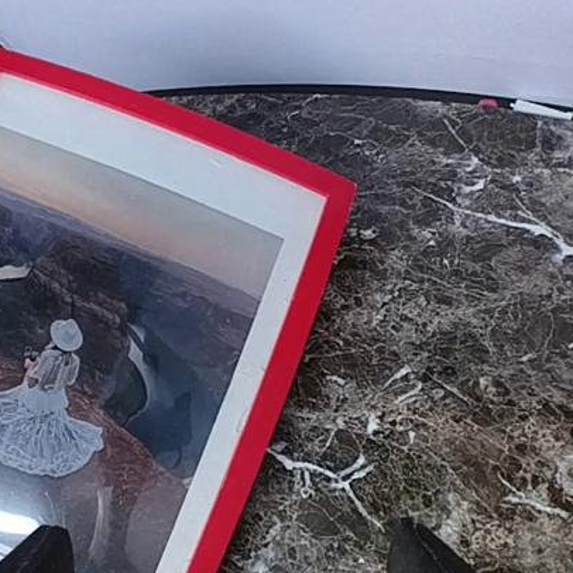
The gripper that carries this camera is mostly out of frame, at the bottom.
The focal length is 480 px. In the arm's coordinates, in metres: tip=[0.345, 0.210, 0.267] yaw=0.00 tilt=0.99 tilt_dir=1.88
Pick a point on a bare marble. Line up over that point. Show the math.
Bare marble: pixel (493, 385)
Where the gripper would land: (385, 537)
Gap right in the image: about 0.090 m
Gap up in the image: about 0.096 m
Image right, in the arm's axes = (cos(yaw), sin(yaw)) = (cos(0.00), sin(0.00)) = (1.000, 0.000)
Image up, in the arm's axes = (-sin(yaw), cos(yaw)) = (0.000, 1.000)
Move = gap right * image right + gap up * image up = 0.090 * (1.000, 0.000) + 0.096 * (0.000, 1.000) = (0.090, 0.096) m
Goal = tip + move = (0.345, 0.210) + (0.090, 0.096) = (0.435, 0.306) m
Length of the move = sqrt(0.090^2 + 0.096^2) = 0.132 m
Lined up to begin with (within 0.02 m)? 0.132 >= 0.02, so no
